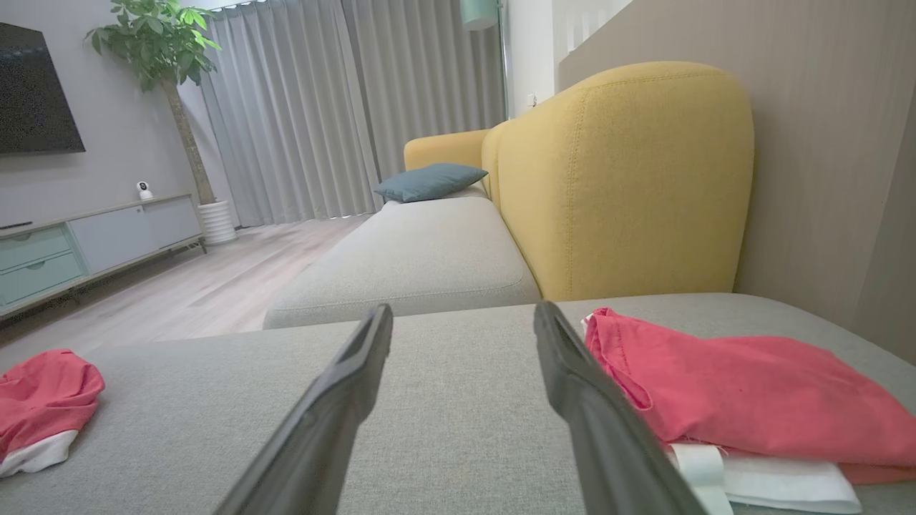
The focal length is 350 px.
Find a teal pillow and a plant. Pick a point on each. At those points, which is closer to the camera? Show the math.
Teal pillow: pixel (427, 183), depth ≈ 171.5 cm
Plant: pixel (154, 38), depth ≈ 253.2 cm
Depths: 171.5 < 253.2
Closer to the camera: teal pillow
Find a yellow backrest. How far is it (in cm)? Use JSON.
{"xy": [625, 158], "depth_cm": 51.0}
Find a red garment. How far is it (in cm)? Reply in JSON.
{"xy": [755, 394], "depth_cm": 22.7}
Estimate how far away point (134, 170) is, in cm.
264.4
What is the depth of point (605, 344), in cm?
27.3
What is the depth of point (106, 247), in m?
2.045
